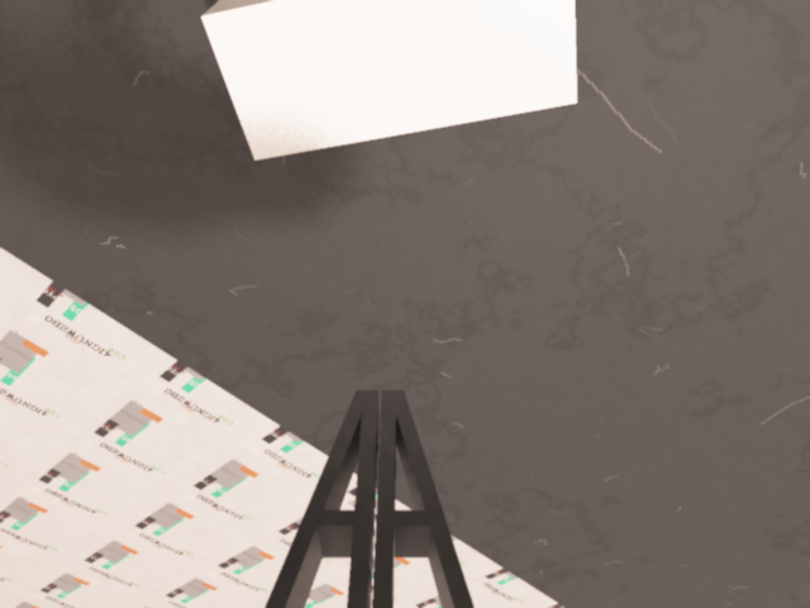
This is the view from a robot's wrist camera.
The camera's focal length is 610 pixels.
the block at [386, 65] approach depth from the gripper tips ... 6.5 centimeters
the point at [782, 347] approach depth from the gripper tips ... 9.4 centimeters
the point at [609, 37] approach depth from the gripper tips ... 9.3 centimeters
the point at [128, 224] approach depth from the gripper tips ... 9.8 centimeters
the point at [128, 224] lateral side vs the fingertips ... left
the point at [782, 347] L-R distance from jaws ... right: 15.3 centimeters
